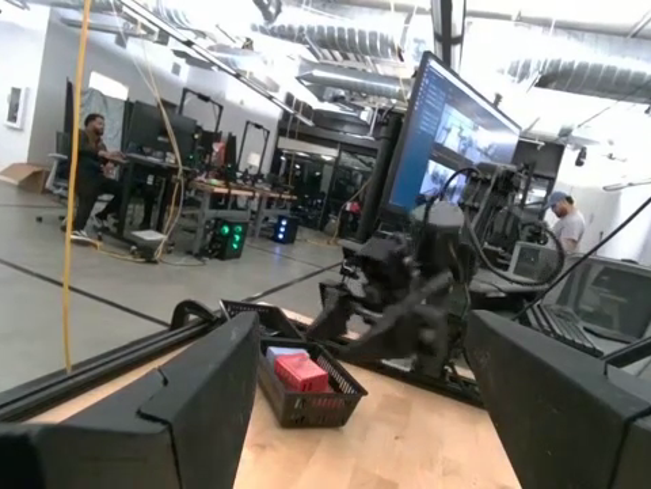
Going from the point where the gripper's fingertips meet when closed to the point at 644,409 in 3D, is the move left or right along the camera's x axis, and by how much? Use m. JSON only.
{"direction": "right", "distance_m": 0.034}

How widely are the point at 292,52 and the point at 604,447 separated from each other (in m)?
6.44

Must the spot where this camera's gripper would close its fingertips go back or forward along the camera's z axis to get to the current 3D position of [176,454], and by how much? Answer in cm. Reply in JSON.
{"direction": "back", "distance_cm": 5.0}

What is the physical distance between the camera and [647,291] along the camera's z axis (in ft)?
5.59

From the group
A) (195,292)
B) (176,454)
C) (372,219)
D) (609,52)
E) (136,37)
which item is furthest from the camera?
(136,37)

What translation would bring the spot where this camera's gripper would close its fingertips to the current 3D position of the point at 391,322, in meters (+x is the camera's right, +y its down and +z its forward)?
(0.061, 0.063, 0.360)

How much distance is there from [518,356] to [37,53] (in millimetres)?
7476

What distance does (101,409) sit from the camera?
6.1 cm

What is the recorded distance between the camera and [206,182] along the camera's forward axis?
4.73 m

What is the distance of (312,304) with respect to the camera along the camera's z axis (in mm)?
4018

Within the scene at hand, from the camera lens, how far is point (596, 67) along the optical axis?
4308 millimetres

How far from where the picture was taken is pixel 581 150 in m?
5.30

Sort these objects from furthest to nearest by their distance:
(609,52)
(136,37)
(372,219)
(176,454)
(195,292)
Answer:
(136,37) > (609,52) > (195,292) > (372,219) > (176,454)

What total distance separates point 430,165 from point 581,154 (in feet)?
16.18

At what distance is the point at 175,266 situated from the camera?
4253mm

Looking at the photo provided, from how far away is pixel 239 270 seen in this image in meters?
4.66

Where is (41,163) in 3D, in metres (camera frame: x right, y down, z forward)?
(-3.955, -1.123, 6.027)

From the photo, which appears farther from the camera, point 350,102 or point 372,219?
point 350,102

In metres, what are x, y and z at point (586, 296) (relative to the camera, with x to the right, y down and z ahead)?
(1.144, 0.229, 1.921)

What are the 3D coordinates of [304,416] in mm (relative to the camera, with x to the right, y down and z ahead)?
(-25, 201, 512)

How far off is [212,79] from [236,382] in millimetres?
6437

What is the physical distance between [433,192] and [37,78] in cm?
659.9

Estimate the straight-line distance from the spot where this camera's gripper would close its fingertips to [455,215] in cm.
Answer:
45.3

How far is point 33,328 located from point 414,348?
254.6 cm

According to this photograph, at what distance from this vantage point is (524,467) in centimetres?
8.2

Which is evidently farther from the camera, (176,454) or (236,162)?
(236,162)
